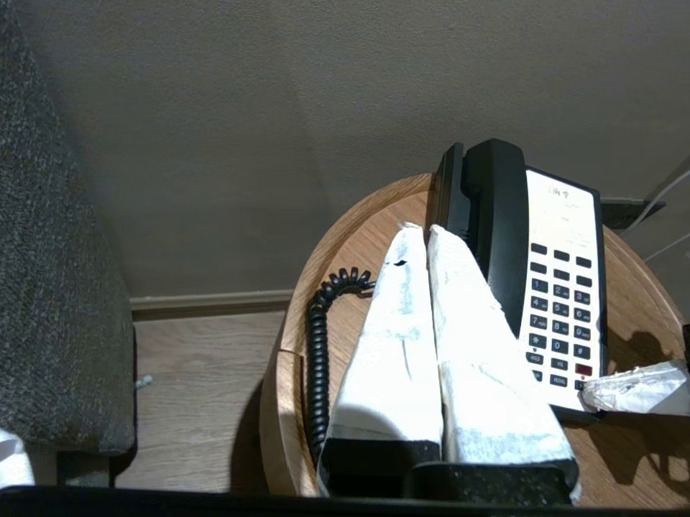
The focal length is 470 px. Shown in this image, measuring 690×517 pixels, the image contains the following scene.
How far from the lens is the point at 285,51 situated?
402 mm

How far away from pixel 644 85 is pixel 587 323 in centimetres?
32.0

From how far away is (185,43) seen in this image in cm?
38.2

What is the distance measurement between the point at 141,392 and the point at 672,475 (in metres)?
0.763

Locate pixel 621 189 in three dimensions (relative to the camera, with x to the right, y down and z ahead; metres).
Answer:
(0.450, -0.112, 0.729)

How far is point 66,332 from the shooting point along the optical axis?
38.9 cm

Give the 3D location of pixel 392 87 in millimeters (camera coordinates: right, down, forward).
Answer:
(48, -167, 458)

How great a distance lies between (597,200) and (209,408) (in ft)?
2.303

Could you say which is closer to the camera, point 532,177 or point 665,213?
point 532,177

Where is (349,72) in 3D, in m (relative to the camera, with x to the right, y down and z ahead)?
(0.005, -0.171, 0.432)

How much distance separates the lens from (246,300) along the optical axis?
2.826 feet

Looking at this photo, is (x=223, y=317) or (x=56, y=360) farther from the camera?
(x=223, y=317)

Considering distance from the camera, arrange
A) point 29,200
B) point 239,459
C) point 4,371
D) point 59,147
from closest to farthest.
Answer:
point 4,371, point 29,200, point 59,147, point 239,459

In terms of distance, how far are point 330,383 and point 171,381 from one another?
584 mm

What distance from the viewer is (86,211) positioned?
18.95 inches

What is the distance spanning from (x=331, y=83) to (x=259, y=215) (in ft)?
0.786

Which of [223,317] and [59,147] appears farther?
[223,317]

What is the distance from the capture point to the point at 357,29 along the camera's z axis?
391 mm

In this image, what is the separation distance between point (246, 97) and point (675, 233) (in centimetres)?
95.1

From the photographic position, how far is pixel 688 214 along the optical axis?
868 mm

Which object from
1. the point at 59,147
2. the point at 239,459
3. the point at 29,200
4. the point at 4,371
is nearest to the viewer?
the point at 4,371

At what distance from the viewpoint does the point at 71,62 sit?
0.383 meters

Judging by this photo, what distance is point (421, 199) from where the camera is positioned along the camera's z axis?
0.436 m
